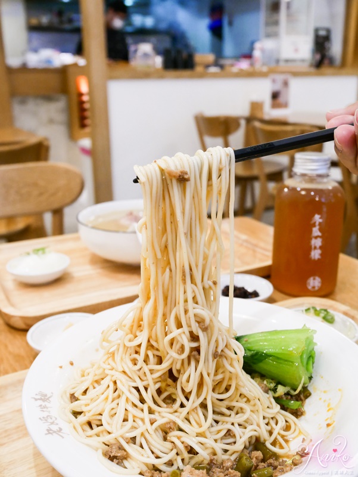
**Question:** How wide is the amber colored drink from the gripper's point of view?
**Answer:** 61mm

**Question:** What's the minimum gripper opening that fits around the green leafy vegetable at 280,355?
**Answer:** 37mm

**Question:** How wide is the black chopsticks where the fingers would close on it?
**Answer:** 9mm

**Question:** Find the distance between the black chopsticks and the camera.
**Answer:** 473mm

